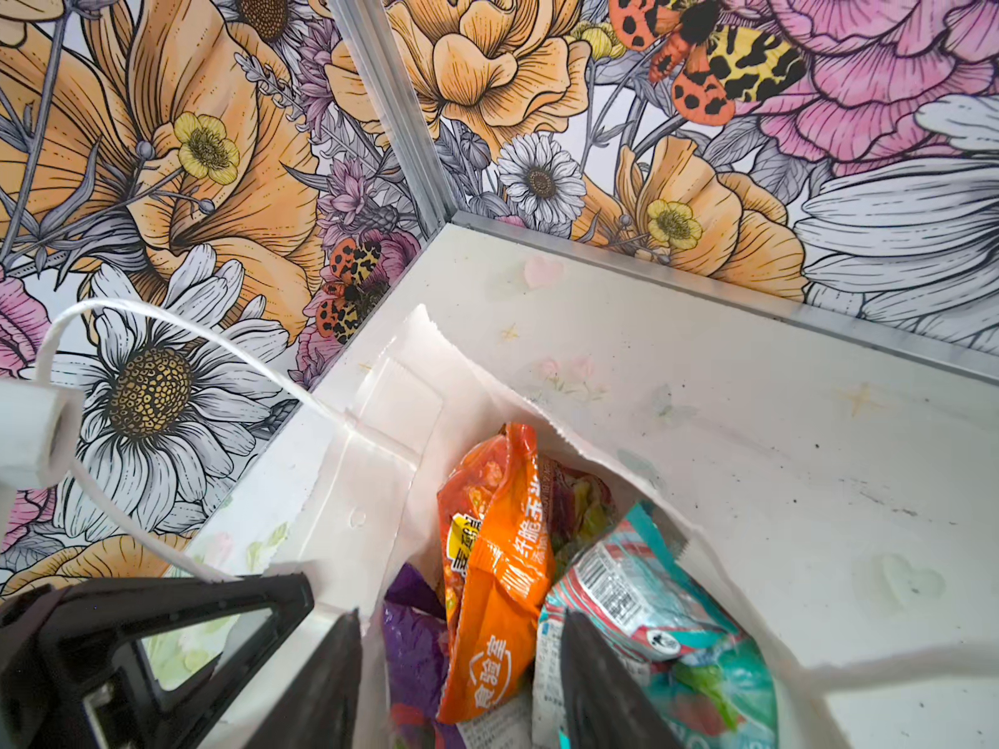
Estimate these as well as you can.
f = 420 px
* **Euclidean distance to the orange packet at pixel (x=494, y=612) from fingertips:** 10 cm.
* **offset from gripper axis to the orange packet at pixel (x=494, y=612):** Right 2 cm and down 7 cm.
